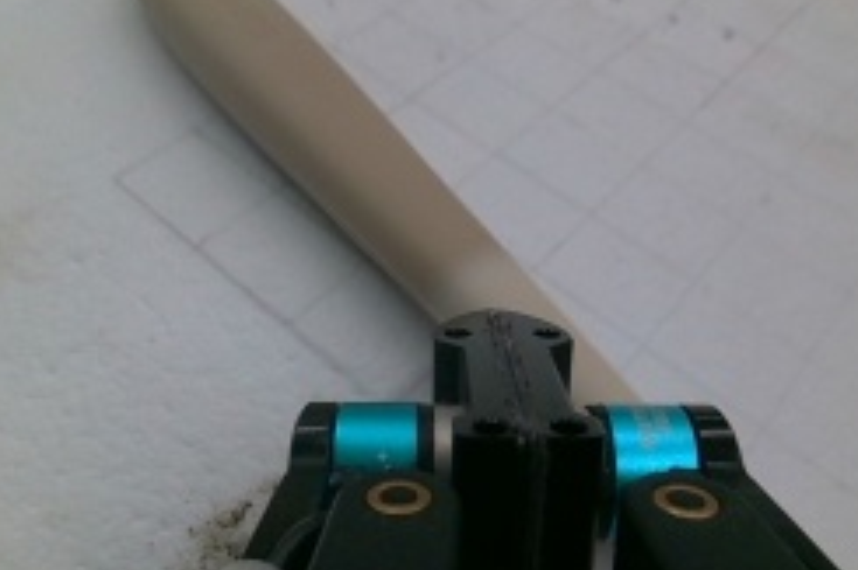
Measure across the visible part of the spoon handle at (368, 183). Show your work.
Actual span ≈ 1.9 cm
Edges: (332, 218), (408, 145)
Span in pixels = sqrt((408 - 332)^2 + (218 - 145)^2) = 105 px
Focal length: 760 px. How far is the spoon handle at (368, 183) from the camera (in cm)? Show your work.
Distance from the camera = focal length * actual span / span in pixels = 760 * 1.9 / 105 = 13.8 cm
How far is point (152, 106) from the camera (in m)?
0.157
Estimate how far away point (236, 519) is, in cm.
11.1
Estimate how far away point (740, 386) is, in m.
0.132
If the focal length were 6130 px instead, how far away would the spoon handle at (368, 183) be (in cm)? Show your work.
Distance from the camera = focal length * actual span / span in pixels = 6130 * 1.9 / 105 = 110.9 cm
